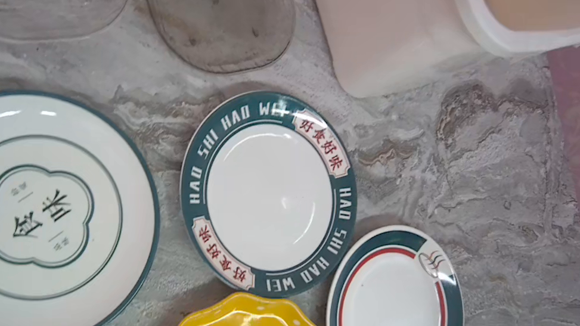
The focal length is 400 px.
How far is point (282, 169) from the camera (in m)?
0.393
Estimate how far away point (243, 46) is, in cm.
39.1
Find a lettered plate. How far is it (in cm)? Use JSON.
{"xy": [394, 318], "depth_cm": 43.7}
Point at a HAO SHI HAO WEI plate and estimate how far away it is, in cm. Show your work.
Pixel: (267, 189)
Endpoints: (268, 91), (268, 296)
Span in pixels = 296 − 91 = 205 px
Physical span ≈ 18.0 cm
Depth = focal length × physical span / span in pixels = 400 × 18.0 / 205 = 35.1 cm
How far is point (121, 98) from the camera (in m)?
0.343
